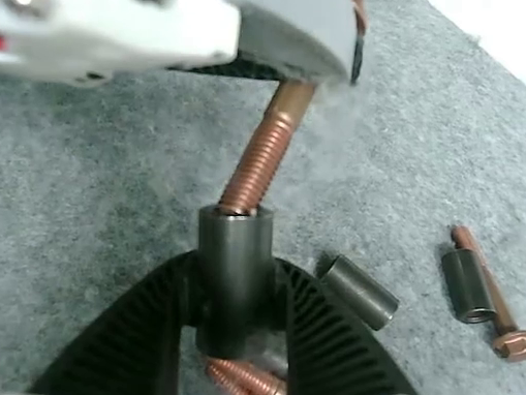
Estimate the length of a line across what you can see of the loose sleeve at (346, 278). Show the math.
Real size ≈ 4.0 cm
Edges: (323, 257), (389, 318)
Size in the image = sqrt((389 - 323)^2 + (318 - 257)^2) = 90 px
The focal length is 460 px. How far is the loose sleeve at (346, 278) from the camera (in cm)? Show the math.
Distance = focal length * real size / size in the image = 460 * 4.0 / 90 = 20.4 cm
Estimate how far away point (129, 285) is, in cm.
18.3
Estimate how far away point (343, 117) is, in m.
0.294
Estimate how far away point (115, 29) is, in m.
0.062
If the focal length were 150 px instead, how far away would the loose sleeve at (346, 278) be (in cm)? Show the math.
Distance = focal length * real size / size in the image = 150 * 4.0 / 90 = 6.7 cm
